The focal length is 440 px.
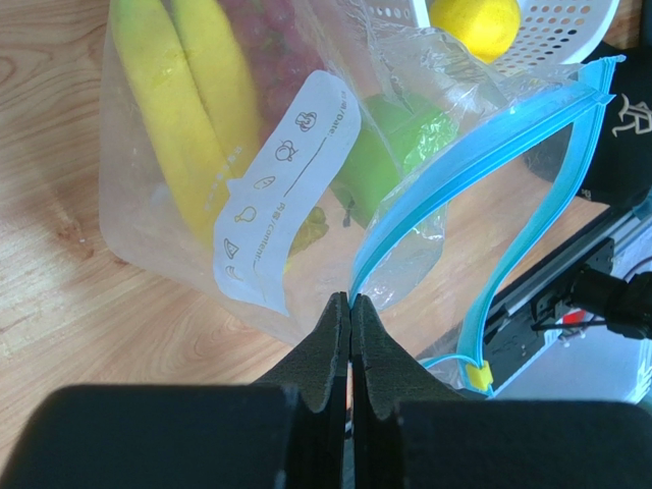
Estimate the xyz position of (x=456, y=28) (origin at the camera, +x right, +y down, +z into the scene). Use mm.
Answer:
(93, -154, 307)

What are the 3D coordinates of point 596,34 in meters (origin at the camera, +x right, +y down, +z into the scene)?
(0.228, -0.178, 0.355)

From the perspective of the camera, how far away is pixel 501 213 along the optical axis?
0.504 metres

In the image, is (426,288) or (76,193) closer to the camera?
(76,193)

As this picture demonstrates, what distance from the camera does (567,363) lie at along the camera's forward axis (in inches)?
28.32

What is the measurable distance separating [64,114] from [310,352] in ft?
0.797

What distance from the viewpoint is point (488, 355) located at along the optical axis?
0.571 meters

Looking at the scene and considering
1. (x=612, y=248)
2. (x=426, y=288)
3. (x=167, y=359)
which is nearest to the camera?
(x=167, y=359)

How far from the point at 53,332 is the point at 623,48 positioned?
0.678 meters

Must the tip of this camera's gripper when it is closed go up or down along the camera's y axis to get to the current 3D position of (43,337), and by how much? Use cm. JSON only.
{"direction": "down", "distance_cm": 4.0}

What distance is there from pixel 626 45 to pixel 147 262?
0.612m

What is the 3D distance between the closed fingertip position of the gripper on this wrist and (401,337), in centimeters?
34.5

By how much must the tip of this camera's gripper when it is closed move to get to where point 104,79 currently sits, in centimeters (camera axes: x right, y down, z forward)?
(-13.8, -11.6, 11.6)

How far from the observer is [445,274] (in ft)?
1.590

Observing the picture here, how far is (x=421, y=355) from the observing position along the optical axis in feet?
1.652

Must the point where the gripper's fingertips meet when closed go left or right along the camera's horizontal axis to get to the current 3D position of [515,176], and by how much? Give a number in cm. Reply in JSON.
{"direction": "right", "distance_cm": 21.2}

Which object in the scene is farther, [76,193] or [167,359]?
[167,359]

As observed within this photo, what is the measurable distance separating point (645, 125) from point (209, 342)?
1.661 ft

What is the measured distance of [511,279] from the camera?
55.9 cm

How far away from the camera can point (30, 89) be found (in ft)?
0.819

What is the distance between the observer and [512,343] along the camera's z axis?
1.956 ft

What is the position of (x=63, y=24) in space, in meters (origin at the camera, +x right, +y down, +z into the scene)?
(-0.142, -0.120, 0.248)

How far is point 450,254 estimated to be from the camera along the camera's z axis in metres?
0.478

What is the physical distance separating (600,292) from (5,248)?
0.660 meters

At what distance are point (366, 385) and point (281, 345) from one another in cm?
32.8

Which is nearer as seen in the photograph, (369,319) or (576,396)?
(369,319)

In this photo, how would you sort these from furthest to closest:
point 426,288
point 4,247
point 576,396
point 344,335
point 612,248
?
point 576,396, point 612,248, point 426,288, point 4,247, point 344,335
